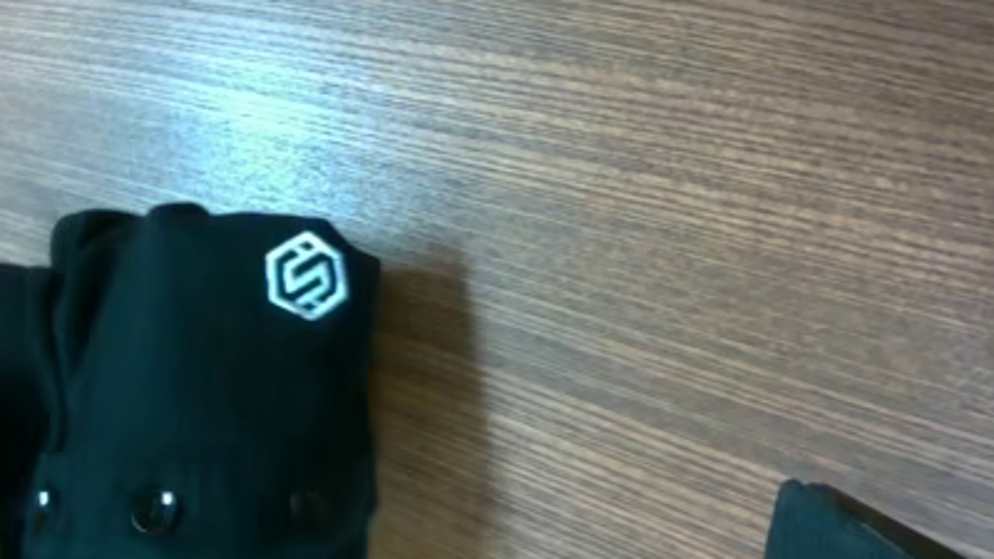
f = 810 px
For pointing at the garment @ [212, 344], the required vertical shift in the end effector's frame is down.
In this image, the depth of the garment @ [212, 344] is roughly 0.206 m.
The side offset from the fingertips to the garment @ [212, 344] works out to 0.048 m to the left.
